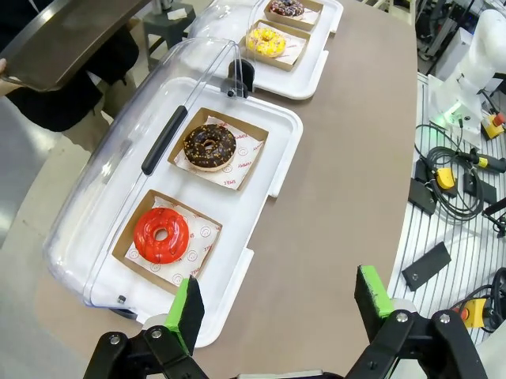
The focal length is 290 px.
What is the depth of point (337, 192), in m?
0.51
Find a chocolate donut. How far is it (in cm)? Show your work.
Pixel: (209, 145)
Edges: (190, 160), (231, 133)
Span in the image = sqrt((231 - 190)**2 + (160 - 133)**2) = 49 px
True span ~ 8.9 cm
Distance = focal length * true span / span in the image = 290 * 8.9 / 49 = 52.7 cm
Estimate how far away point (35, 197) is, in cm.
138.5
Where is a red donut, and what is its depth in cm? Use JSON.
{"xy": [168, 250], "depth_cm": 42.4}
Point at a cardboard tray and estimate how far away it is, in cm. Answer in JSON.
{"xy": [287, 20], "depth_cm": 64.9}
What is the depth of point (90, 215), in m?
0.30
